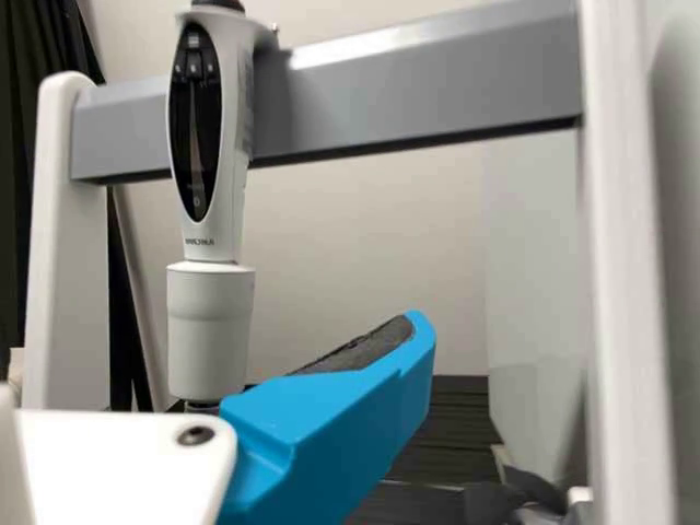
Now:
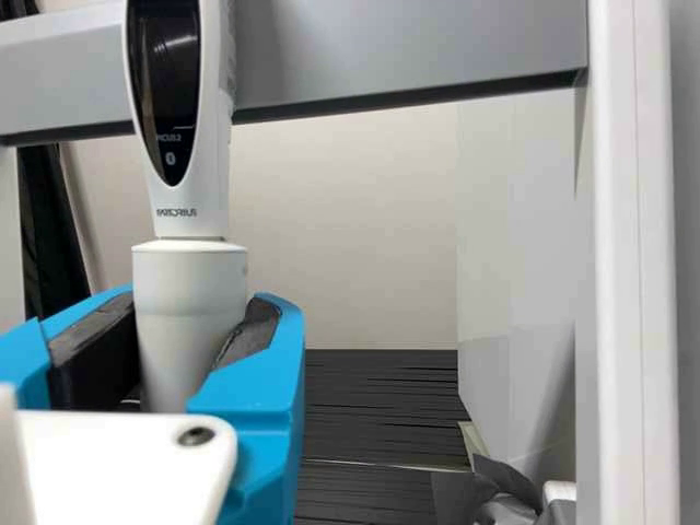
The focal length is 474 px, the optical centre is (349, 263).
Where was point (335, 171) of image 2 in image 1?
[366, 202]
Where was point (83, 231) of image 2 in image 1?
[132, 262]
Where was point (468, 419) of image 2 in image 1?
[500, 442]
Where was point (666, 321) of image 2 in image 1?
[656, 323]
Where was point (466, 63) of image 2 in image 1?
[482, 114]
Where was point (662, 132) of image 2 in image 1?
[646, 167]
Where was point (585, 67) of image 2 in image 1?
[580, 114]
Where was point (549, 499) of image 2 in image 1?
[572, 501]
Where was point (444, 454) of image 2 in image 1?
[477, 475]
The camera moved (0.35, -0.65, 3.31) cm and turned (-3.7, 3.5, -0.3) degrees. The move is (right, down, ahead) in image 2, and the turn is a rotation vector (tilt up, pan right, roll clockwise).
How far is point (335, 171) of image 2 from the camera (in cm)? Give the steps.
Same point in image 1: (366, 202)
Lens distortion: small
Without the rotation = (366, 202) rotated by (3.7, -3.5, 0.3) degrees = (337, 171)
Parallax in x = 337 - 335 = 2 px, too small to triangulate
Depth ~ 78.7 cm
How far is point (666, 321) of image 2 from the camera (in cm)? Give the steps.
Same point in image 1: (656, 323)
Lens distortion: small
Without the rotation = (656, 323) rotated by (3.7, -3.5, 0.3) degrees = (615, 292)
Parallax in x = 615 - 666 = -51 px
Pixels from centre = 615 - 349 = 266 px
Depth = (focal length * move right - pixels from centre * move ahead) / parallax = (474 * 0.35 - 266 * 3.31) / (-51) = (165.9 - 880.46) / (-51) = -714.56 / (-51) = 14.0 cm
